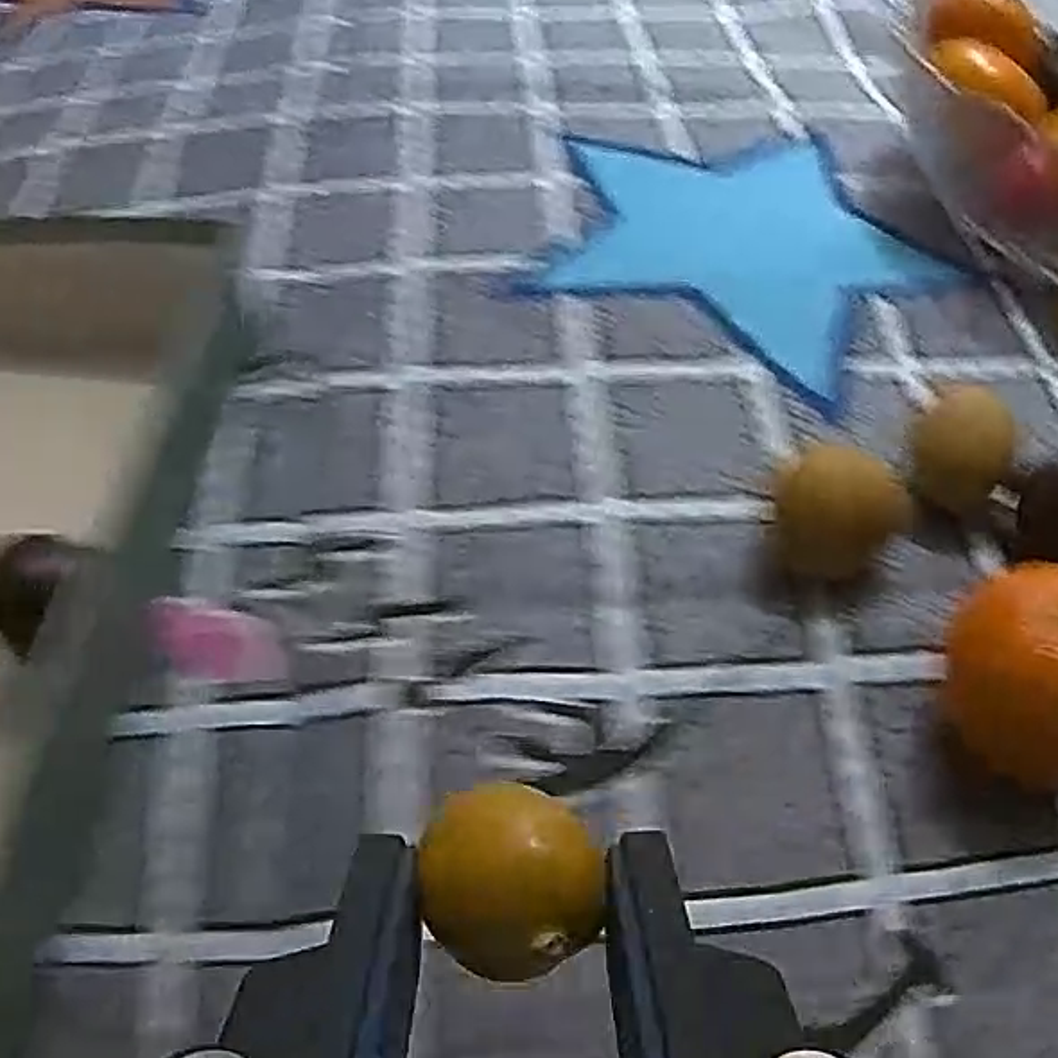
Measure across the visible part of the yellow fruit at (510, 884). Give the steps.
Physical size ~ 2.2 cm
Edges: (510, 782), (510, 981)
Size in the image = 981 - 782 = 199 px
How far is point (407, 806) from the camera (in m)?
0.177
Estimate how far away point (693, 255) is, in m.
0.276
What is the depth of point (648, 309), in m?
0.260
